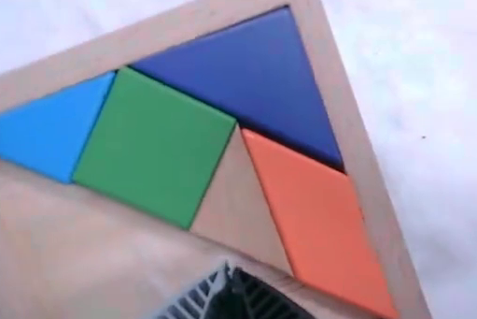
With pixel x growing to the right, is the x of the orange parallelogram minus the x of the green square positive or negative?
positive
If the green square and the dark blue large triangle located at (255, 73) got mixed up and traded places, where would the green square sit relative to the dark blue large triangle located at (255, 73) afterward, left or right?
right
After spinning the image half a turn, is the orange parallelogram on the left-hand side?
yes
To drag the square wooden tray located at (367, 195) toward the middle of the image, which side of it do you hold, right or left?
left
If fog creeps into the image from the bottom edge, which of the orange parallelogram or the dark blue large triangle located at (255, 73) is swallowed first?
the orange parallelogram
Which of the orange parallelogram or the light blue triangle located at (45, 130) would a wiper moving downward from the image's top border reach sooner?
the light blue triangle
